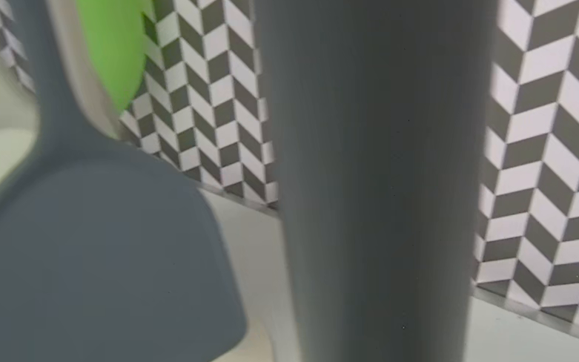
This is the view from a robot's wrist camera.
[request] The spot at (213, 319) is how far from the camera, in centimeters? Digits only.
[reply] 22.1
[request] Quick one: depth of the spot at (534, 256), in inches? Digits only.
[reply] 13.6
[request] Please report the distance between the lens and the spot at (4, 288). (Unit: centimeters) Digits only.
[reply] 18.5
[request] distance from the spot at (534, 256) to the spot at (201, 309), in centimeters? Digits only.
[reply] 24.6
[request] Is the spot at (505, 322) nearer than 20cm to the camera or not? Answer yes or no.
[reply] No.
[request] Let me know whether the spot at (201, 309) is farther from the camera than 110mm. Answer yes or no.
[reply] Yes.
